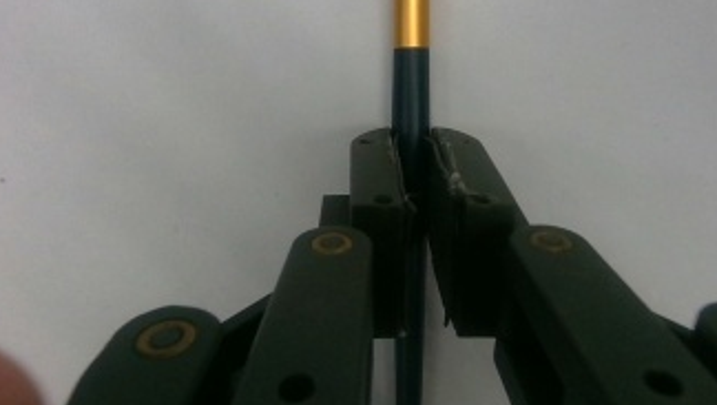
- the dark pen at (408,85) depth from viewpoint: 9.7 centimeters
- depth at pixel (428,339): 11.1 centimeters
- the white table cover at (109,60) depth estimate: 10.6 centimeters
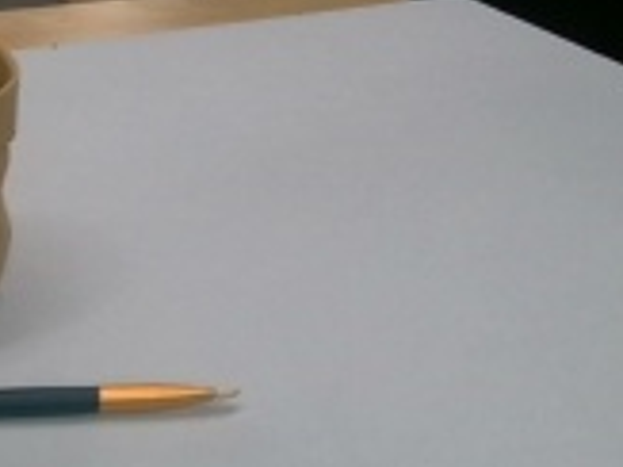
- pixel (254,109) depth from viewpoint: 43.8 centimeters
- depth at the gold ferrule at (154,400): 24.0 centimeters
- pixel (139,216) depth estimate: 32.7 centimeters
